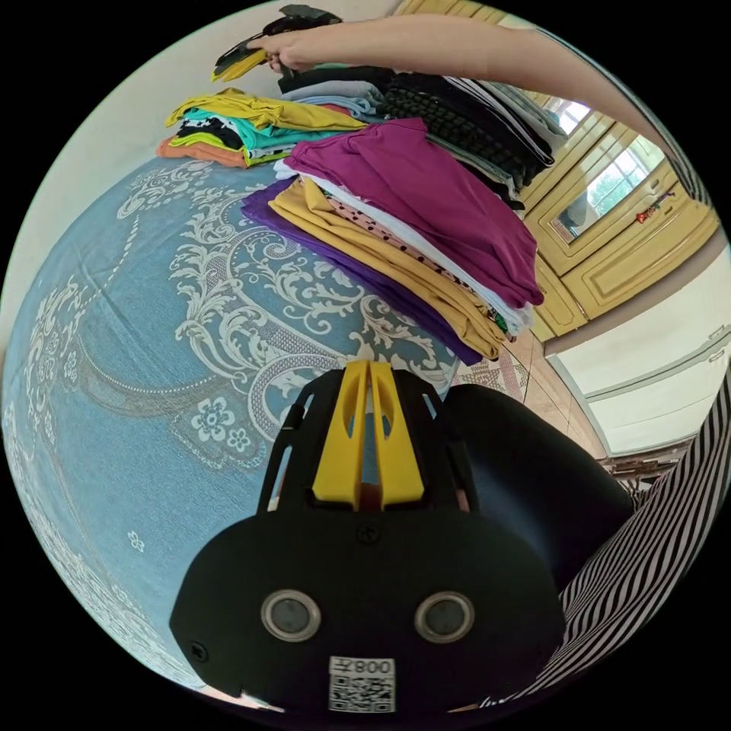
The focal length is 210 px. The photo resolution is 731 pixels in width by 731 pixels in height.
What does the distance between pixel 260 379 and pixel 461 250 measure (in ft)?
0.93

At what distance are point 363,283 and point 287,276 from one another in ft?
0.34

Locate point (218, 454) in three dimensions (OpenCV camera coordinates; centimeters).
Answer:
(-15.4, 8.4, 17.8)

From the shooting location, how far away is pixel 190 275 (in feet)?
0.71

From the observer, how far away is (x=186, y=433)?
6.78 inches

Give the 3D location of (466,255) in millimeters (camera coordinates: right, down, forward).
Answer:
(121, -145, 227)

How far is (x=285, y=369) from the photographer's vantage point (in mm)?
223

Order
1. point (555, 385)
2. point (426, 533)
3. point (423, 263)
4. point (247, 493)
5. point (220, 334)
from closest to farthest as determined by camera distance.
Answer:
point (426, 533)
point (247, 493)
point (220, 334)
point (423, 263)
point (555, 385)

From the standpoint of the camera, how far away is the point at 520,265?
0.747 ft

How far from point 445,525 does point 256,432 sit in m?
0.20

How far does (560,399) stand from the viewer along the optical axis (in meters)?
1.57

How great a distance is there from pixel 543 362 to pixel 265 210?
2.23 meters

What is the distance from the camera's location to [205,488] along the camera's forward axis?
162 millimetres

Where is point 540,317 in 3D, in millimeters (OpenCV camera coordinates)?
(1402, -446, 1387)

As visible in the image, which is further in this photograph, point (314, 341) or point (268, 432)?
point (314, 341)

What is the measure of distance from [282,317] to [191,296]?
13.7 centimetres

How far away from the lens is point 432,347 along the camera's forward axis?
0.907ft

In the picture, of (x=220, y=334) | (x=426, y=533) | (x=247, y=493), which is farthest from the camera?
(x=220, y=334)

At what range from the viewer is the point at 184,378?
7.38 inches

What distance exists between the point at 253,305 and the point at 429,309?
0.22 metres

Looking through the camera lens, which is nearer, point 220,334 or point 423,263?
point 220,334

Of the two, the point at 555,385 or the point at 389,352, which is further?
the point at 555,385

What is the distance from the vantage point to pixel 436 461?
0.07 m
